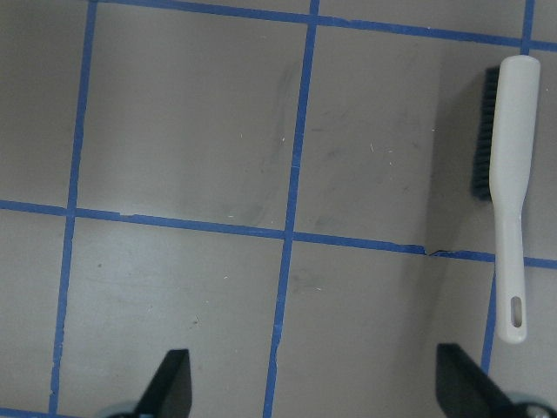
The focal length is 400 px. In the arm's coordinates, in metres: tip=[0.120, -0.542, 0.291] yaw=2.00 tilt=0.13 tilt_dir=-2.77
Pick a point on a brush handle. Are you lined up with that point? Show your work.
Brush handle: pixel (519, 71)
Going straight down, the gripper lands at: (291, 269)
Error right in the image ≈ 0.224 m
Error up in the image ≈ 0.194 m
Image right, in the arm's axes = (cos(yaw), sin(yaw)) = (cos(2.00), sin(2.00)) = (-0.416, 0.909)
Image up, in the arm's axes = (-sin(yaw), cos(yaw)) = (-0.909, -0.416)
Move = error right × image right + error up × image up = 0.224 × (-0.416, 0.909) + 0.194 × (-0.909, -0.416) = (-0.270, 0.123) m
Target = tip + move = (0.120, -0.542) + (-0.270, 0.123) = (-0.150, -0.419) m
Length of the move = √((-0.270)² + 0.123²) = 0.297 m
Lined up (within 0.02 m)? 0.297 ≥ 0.02, so no
